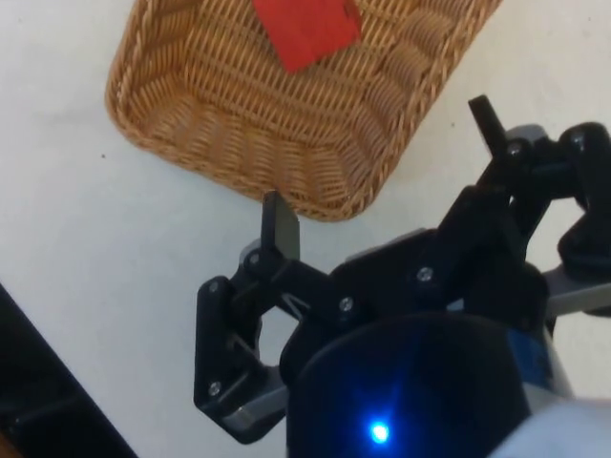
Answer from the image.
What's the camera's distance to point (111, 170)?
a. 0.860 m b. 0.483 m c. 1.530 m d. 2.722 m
b
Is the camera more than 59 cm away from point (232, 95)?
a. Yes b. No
b
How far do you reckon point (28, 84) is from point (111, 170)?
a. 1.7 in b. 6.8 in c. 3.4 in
c
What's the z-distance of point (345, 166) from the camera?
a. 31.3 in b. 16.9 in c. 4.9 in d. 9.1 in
b
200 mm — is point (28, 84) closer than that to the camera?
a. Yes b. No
b
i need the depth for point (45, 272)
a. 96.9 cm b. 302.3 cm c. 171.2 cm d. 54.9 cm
d
